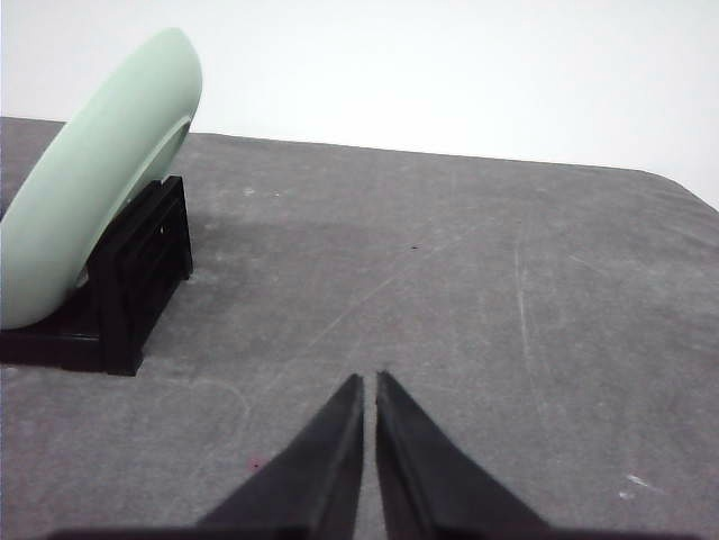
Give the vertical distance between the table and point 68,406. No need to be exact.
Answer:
Point 68,406 is 0 centimeters above the table.
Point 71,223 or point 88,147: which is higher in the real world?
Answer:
Of point 71,223 and point 88,147, point 88,147 is higher.
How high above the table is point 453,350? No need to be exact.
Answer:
Relative to the table, the height of point 453,350 is 0 centimeters.
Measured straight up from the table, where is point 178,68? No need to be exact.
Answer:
Relative to the table, the height of point 178,68 is 16 centimeters.
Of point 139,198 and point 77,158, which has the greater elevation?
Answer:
Of point 139,198 and point 77,158, point 77,158 is higher.
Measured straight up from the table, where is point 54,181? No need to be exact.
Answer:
Point 54,181 is 13 centimeters above the table.
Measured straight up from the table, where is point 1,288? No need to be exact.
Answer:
Relative to the table, the height of point 1,288 is 8 centimeters.
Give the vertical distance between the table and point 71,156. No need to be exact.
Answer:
Relative to the table, the height of point 71,156 is 14 centimeters.
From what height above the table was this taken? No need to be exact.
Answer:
The camera is 22 centimeters above the table.
